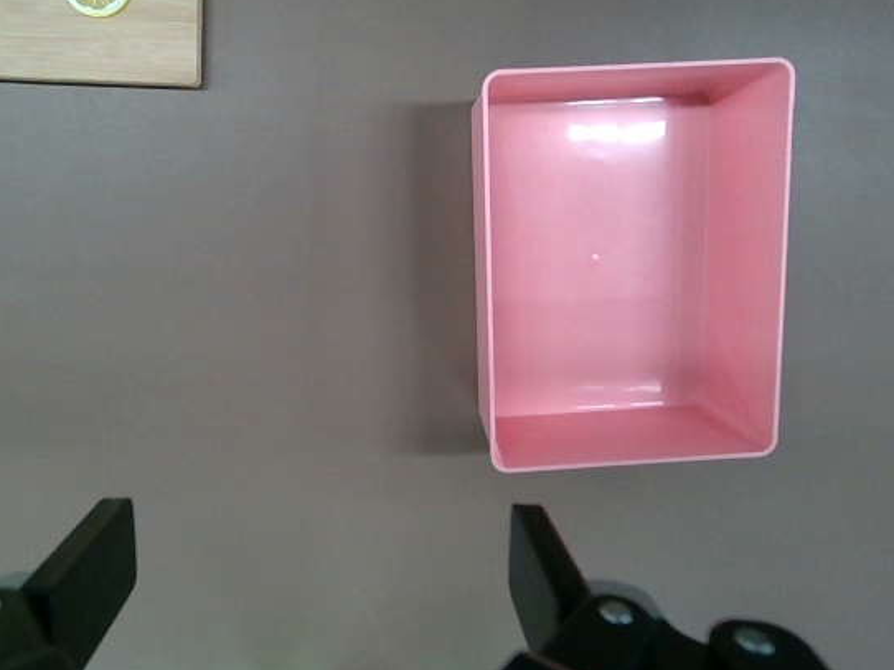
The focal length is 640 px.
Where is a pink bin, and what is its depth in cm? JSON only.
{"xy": [754, 250], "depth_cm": 53.2}
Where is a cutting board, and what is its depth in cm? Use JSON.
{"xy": [22, 42], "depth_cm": 55.4}
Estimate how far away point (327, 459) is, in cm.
62.4
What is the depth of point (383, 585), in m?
0.644
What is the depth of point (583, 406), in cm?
61.8
